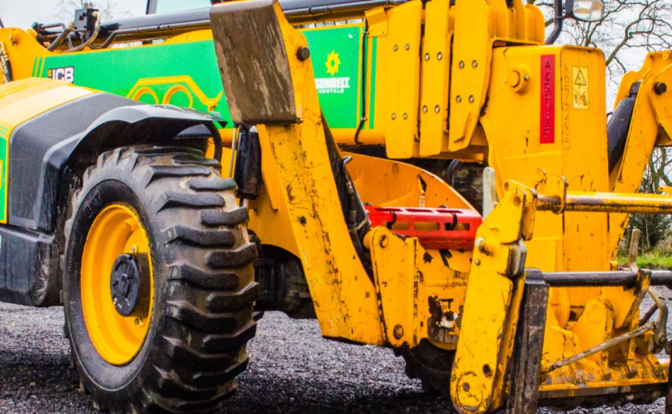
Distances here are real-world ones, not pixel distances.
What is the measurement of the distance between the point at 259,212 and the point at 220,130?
2.69ft

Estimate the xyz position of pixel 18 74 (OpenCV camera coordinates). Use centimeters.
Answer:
(-198, -83, 705)

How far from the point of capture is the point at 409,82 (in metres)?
4.92

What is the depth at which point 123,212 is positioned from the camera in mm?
4830

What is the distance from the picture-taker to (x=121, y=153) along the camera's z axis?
4.79 meters

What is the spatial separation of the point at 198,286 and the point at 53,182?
4.24 feet

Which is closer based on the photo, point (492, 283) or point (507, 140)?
point (492, 283)

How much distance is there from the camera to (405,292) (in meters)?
4.30

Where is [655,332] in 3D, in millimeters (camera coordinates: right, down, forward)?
(1247, 492, 4250)

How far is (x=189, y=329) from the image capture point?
4.31 meters

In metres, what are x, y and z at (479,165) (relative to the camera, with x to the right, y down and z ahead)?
(0.68, -0.19, 5.19)

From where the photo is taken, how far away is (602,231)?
4444 millimetres

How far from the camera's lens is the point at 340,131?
5.25 meters

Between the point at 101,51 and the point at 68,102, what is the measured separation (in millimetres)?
930

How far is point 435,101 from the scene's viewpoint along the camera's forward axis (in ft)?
15.9

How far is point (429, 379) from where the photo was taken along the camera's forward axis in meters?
5.44

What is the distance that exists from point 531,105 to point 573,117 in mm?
181

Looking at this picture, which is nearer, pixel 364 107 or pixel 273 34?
pixel 273 34

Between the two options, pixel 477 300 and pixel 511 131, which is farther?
pixel 511 131

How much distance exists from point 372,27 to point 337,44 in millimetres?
223

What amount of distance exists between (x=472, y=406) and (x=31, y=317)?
6.97 m
